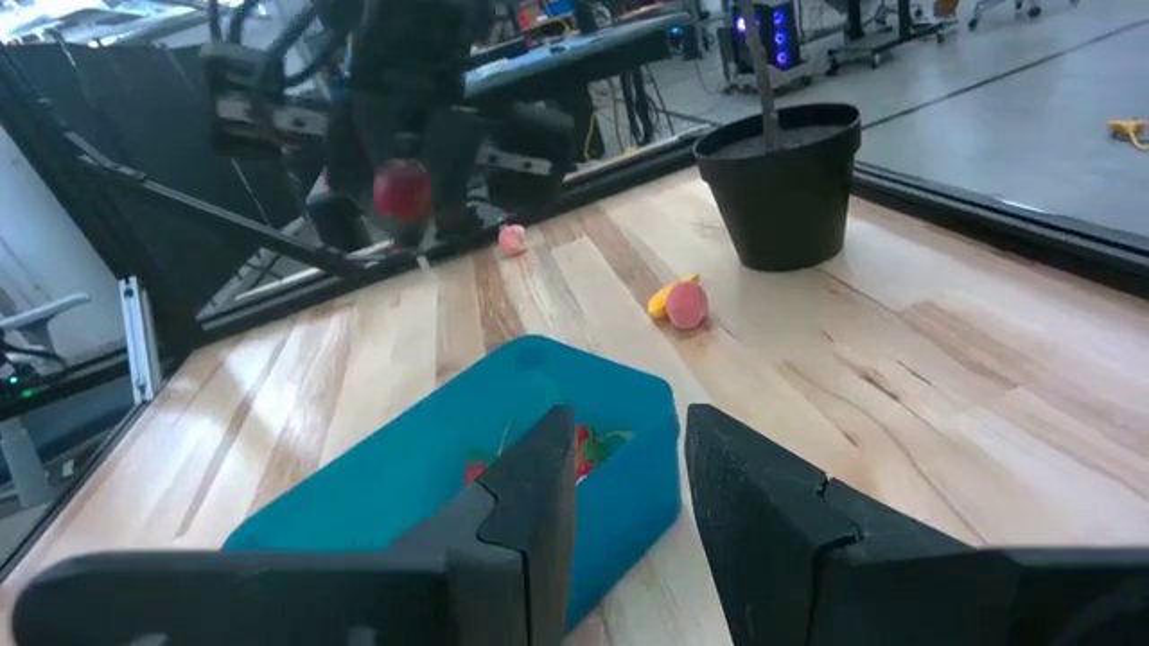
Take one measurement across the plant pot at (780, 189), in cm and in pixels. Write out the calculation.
Physical size ≈ 9.5 cm
Edge pixels: (718, 206), (851, 174)
Size in the image = √((851 − 718)² + (206 − 174)²) = 137 px
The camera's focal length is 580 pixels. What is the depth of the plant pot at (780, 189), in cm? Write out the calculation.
Distance from the camera = focal length × physical size ÷ size in the image = 580 × 9.5 ÷ 137 = 40.2 cm
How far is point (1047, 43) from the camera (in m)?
3.457
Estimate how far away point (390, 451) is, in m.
0.300
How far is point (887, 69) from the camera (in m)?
3.986
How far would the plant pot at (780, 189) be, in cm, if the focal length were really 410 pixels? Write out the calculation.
Distance from the camera = focal length × physical size ÷ size in the image = 410 × 9.5 ÷ 137 = 28.4 cm
